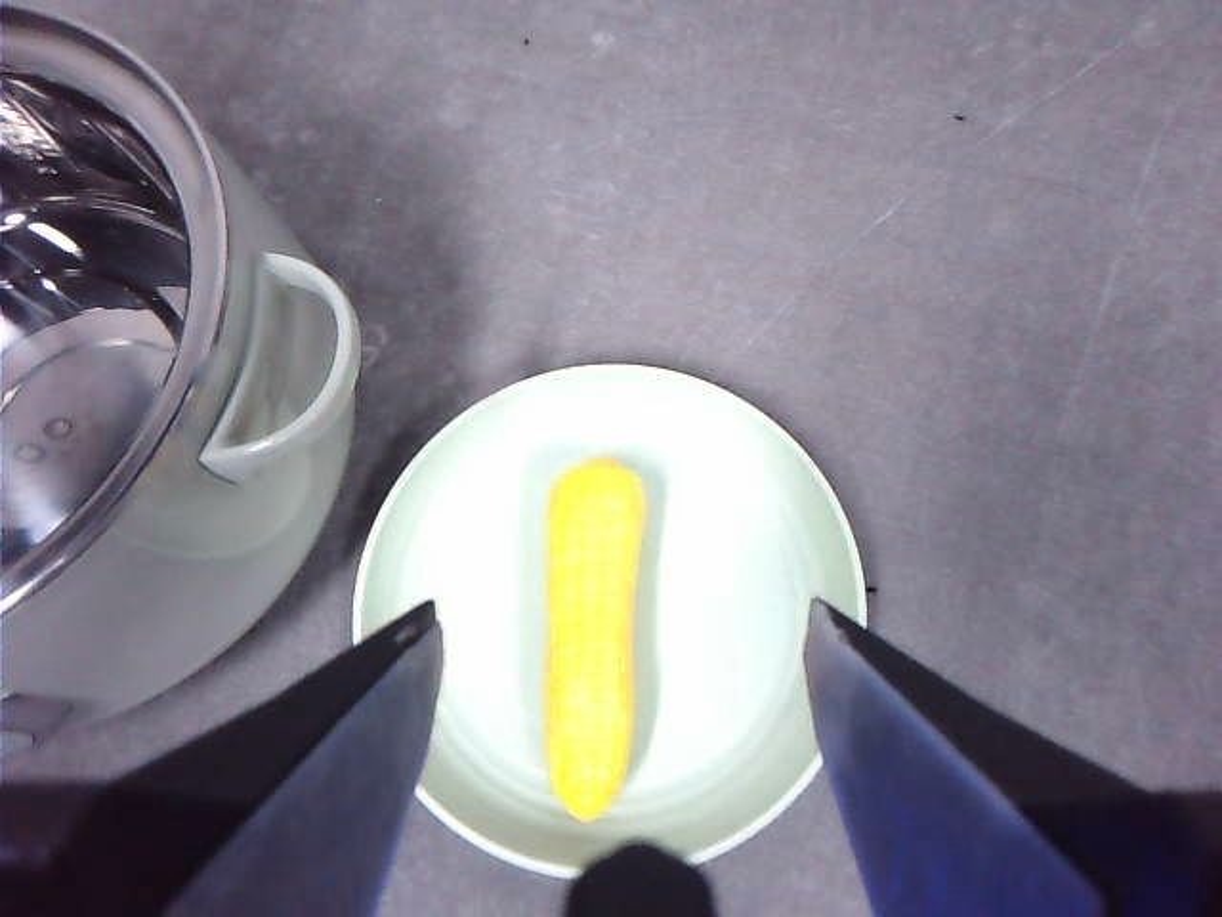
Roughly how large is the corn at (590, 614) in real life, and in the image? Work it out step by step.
Actual size ~ 13.2 cm
Edges: (578, 818), (600, 459)
Apparent size = sqrt((600 - 578)**2 + (818 - 459)**2) = 360 px
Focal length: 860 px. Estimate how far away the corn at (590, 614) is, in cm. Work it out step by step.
Distance = focal length * actual size / apparent size = 860 * 13.2 / 360 = 31.5 cm
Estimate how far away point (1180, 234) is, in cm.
40.8
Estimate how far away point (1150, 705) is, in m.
0.34
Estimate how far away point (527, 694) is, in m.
0.35
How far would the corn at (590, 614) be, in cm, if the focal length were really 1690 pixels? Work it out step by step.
Distance = focal length * actual size / apparent size = 1690 * 13.2 / 360 = 62.0 cm
